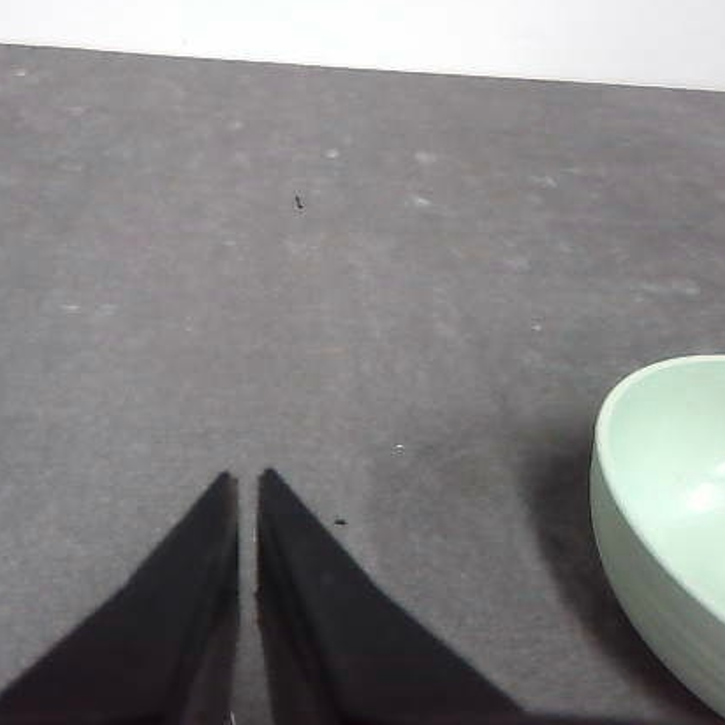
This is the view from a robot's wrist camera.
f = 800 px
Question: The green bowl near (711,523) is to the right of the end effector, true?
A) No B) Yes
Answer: B) Yes

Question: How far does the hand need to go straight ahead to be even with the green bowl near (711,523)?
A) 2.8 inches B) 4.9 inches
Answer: B) 4.9 inches

